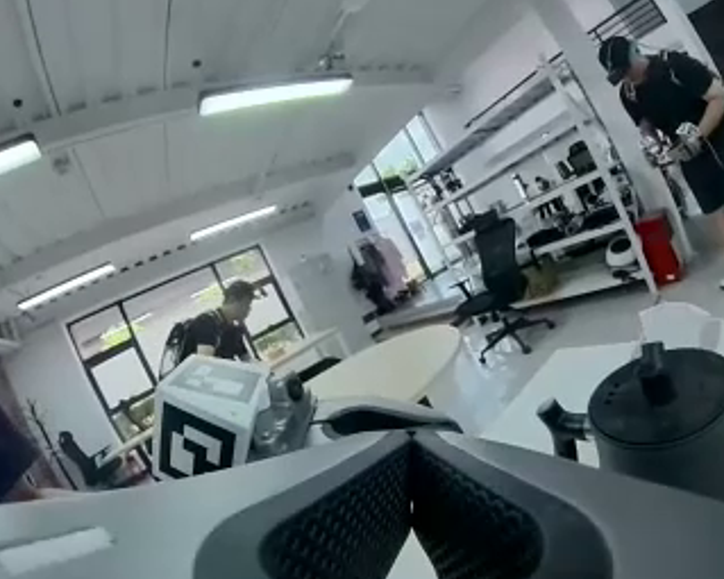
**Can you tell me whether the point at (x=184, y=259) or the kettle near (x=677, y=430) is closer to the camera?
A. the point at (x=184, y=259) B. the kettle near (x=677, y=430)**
B.

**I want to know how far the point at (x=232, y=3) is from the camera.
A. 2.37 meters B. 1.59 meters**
B.

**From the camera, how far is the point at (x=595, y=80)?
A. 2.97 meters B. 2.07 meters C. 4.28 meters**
B.

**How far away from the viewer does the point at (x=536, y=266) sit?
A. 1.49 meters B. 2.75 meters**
B.

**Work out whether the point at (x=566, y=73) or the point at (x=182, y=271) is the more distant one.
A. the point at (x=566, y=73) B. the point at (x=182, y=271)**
B.

